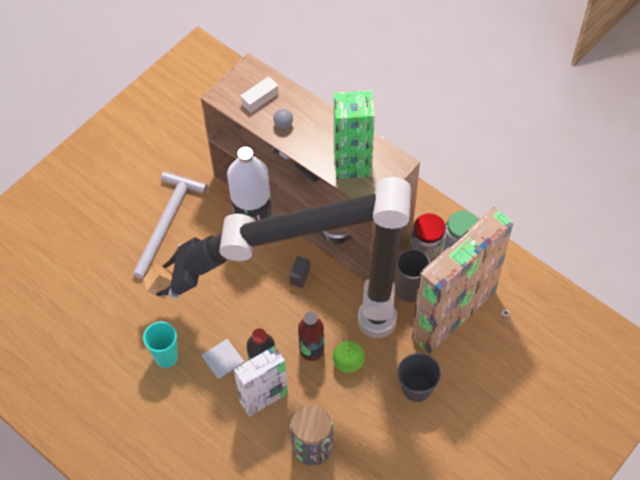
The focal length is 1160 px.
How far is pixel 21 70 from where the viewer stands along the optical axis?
152.34 inches

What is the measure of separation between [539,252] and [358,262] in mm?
1022

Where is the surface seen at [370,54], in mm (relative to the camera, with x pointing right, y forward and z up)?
(170, 3884, 623)

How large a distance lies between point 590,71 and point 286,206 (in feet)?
5.10

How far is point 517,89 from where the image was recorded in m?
3.80

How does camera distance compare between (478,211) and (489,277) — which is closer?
(489,277)

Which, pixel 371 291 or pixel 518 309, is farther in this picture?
pixel 518 309

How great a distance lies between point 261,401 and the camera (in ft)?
8.00

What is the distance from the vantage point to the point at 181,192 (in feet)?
8.95

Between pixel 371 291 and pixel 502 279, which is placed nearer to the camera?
pixel 371 291

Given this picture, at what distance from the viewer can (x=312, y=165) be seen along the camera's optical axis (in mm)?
2416

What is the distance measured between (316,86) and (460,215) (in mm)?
1349

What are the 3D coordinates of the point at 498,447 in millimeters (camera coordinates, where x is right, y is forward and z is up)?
(374, 2425, -435)

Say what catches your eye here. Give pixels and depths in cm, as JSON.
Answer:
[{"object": "box", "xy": [353, 134], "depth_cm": 226.4}]

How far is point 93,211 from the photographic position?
273.1 cm

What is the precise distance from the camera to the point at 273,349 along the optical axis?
235.5cm

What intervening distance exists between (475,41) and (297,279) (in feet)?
5.33

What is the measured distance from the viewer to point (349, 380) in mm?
2506
